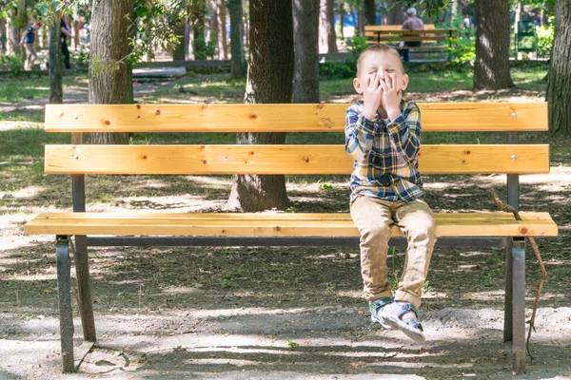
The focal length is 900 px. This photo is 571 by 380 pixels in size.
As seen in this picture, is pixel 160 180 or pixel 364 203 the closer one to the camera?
pixel 364 203

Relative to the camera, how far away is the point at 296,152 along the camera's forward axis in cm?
454

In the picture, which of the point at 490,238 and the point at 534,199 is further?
the point at 534,199

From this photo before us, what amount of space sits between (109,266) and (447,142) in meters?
5.95

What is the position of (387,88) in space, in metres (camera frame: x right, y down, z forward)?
(0.46, -0.45, 4.01)

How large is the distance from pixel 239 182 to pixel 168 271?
1.76 m

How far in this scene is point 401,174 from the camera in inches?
162

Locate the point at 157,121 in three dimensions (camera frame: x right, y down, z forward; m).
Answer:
(-0.66, -0.35, 4.62)

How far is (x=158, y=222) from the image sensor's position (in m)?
4.16

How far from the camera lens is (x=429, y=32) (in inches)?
872

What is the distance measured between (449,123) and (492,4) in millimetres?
12282

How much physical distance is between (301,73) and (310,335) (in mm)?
10027

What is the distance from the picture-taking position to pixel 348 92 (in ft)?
59.3

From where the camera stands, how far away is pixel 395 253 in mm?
6664

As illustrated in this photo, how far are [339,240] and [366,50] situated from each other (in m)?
0.89

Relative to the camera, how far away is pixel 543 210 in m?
7.83

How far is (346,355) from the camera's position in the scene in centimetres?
428

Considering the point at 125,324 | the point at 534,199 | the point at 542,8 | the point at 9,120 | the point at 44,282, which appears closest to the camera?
the point at 125,324

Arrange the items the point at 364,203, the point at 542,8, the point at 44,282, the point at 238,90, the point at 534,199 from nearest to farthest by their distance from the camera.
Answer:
the point at 364,203
the point at 44,282
the point at 534,199
the point at 238,90
the point at 542,8

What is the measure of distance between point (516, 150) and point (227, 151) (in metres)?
1.43

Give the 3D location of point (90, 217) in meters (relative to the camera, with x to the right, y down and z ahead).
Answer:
(-0.92, 0.13, 4.28)

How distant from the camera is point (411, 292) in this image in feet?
12.7
